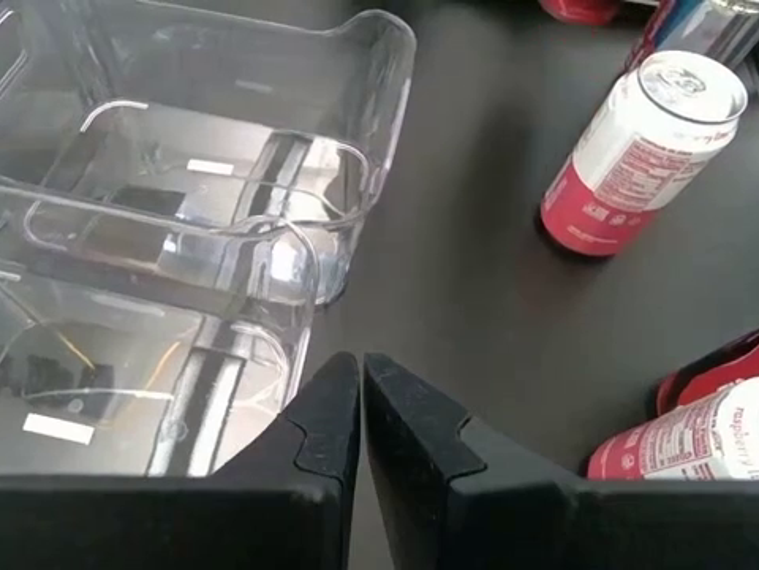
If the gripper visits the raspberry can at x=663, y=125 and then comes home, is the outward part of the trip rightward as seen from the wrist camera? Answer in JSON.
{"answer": "yes"}
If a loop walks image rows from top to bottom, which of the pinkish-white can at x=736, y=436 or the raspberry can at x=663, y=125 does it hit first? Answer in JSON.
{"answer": "the raspberry can"}
